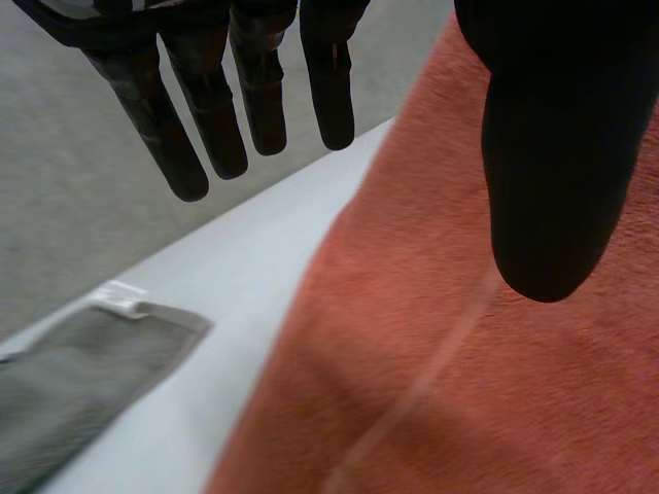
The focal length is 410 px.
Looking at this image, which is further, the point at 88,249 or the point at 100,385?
the point at 88,249

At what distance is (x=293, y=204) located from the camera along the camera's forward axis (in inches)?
22.37

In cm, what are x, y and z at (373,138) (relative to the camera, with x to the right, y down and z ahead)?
(8.0, -20.9, 75.2)

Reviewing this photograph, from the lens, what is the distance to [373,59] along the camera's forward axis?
81.3 centimetres

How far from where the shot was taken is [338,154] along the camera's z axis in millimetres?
743

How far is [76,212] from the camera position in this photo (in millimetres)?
568

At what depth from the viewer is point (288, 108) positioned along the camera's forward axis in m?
0.726

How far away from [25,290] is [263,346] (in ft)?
1.474

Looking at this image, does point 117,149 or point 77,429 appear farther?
point 117,149

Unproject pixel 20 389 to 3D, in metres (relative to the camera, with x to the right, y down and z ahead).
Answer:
(-0.215, 0.097, 0.278)

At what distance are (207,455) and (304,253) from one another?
21.8 cm

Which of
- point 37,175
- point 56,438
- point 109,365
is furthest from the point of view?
point 37,175

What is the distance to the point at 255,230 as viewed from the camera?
537 millimetres

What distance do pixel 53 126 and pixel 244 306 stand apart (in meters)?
0.408

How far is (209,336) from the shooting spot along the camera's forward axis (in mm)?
333

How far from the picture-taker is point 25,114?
0.518 m

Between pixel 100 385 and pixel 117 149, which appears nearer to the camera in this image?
pixel 100 385

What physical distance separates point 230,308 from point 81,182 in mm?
361

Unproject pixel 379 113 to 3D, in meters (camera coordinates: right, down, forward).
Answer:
(0.102, -0.286, 0.844)

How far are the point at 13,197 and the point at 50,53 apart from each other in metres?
0.195

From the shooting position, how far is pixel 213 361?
30.0cm

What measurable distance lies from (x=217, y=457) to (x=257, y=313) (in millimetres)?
133

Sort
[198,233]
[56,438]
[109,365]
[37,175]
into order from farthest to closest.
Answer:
1. [198,233]
2. [37,175]
3. [109,365]
4. [56,438]
